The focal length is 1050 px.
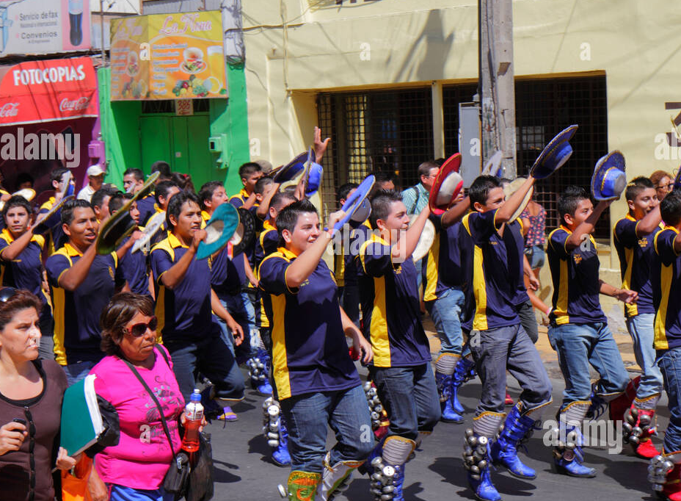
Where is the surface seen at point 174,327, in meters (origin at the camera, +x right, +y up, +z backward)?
(-1.08, -0.50, -6.88)

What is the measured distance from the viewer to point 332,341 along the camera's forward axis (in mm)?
5469

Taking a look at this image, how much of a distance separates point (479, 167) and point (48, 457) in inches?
288

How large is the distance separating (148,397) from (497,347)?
2.84 metres

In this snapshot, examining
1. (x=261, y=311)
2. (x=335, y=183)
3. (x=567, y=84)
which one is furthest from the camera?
(x=335, y=183)

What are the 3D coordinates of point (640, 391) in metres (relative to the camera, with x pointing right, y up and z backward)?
(2.08, -0.98, -7.24)

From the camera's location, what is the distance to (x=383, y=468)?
19.6 feet

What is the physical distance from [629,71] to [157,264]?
6.95 meters

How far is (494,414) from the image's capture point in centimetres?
656

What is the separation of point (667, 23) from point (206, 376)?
7.09m

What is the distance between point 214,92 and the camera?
1531 cm

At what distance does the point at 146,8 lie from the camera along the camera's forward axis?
16.6 m

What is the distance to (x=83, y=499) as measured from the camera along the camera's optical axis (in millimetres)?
4240

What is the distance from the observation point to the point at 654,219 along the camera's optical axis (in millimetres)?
6819

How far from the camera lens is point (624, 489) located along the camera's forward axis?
6.64 m

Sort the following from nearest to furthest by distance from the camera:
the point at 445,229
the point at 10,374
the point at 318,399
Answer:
the point at 10,374
the point at 318,399
the point at 445,229

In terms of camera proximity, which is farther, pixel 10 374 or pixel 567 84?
pixel 567 84

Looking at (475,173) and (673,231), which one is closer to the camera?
(673,231)

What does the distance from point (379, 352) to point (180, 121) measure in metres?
11.1

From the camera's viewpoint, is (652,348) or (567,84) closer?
(652,348)

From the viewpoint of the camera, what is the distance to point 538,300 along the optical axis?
28.3 feet

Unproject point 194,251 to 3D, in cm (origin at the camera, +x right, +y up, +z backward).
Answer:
(-91, -1, -662)

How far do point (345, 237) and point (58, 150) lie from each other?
1278cm
